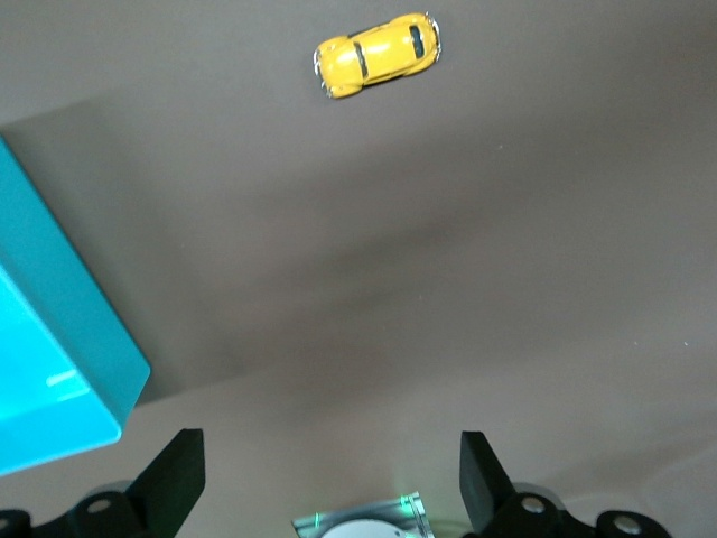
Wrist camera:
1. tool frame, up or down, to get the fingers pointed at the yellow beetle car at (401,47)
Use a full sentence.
In the end effector's frame, pointing straight at the yellow beetle car at (401,47) requires the gripper to move up.
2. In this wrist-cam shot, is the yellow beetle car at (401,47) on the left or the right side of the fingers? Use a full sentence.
The side of the gripper that the yellow beetle car at (401,47) is on is the right.
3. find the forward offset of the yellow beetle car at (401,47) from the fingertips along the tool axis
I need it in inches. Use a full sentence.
In the gripper's forward direction, the gap from the tips to the yellow beetle car at (401,47) measures 9.0 inches.
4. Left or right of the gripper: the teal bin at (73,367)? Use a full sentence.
In the photo, the teal bin at (73,367) is found to the left of the gripper.
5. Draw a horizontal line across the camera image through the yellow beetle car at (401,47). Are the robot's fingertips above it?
No.
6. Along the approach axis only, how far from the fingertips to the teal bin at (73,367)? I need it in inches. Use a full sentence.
Only counting the approach direction, the teal bin at (73,367) is forward of the fingertip plane by 9.2 inches.
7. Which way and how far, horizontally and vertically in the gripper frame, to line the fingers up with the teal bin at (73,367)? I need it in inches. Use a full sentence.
To line the gripper up with the teal bin at (73,367) in its own frame, it should move 10.2 inches left and 1.8 inches down.
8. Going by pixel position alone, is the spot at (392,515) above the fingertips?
No.
